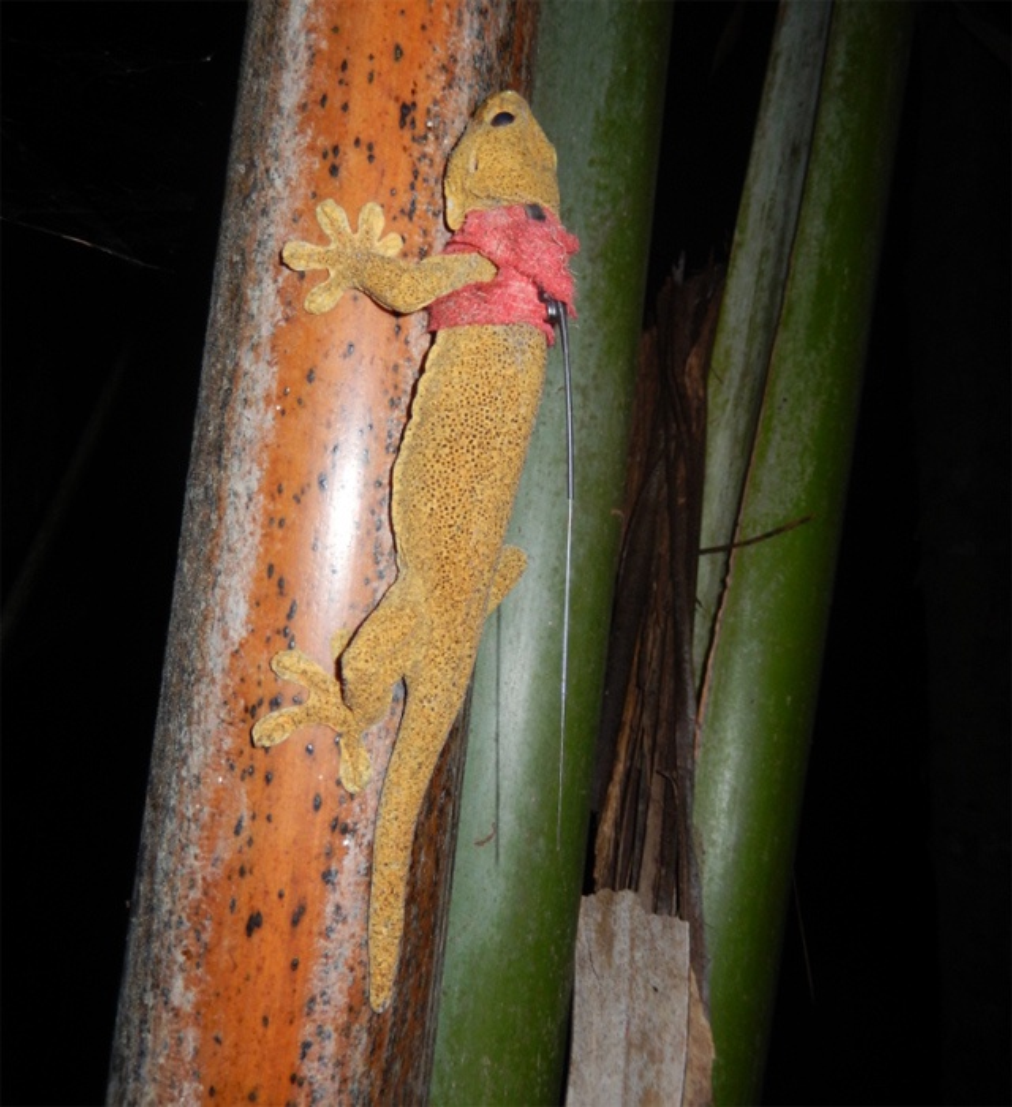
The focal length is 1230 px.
I'd like to know the width of the pink harness at (517, 268).
(1) 2.3 centimeters
(2) 3.6 centimeters
=> 2
Before I do anything, I need to know how wide the gecko at (437, 472) is.
(1) 1.4 centimeters
(2) 2.8 centimeters
(3) 5.7 centimeters
(4) 11.3 centimeters
=> 2
I'd like the real length of the thin wire antenna at (570, 498), please.
(1) 26.6 centimeters
(2) 108.9 centimeters
(3) 53.8 centimeters
(4) 13.1 centimeters
=> 4
Give the true size of the gecko at (437, 472) along its longest axis.
(1) 21.7 centimeters
(2) 39.0 centimeters
=> 1
Give me the range from the camera to the thin wire antenna at (570, 498).
(1) 63.5 centimeters
(2) 43.2 centimeters
(3) 29.4 centimeters
=> 3
